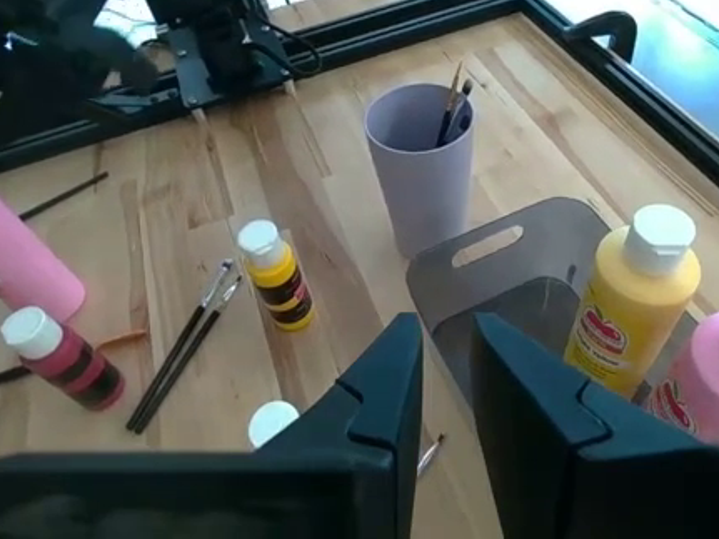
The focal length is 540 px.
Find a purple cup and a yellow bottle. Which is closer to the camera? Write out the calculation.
Purple cup: at (421, 169), depth ~ 35.2 cm
Yellow bottle: at (648, 269), depth ~ 24.9 cm
Comparison: 24.9 < 35.2
Closer to the camera: yellow bottle
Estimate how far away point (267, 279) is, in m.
0.367
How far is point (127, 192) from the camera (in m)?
0.533
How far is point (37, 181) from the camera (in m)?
0.557
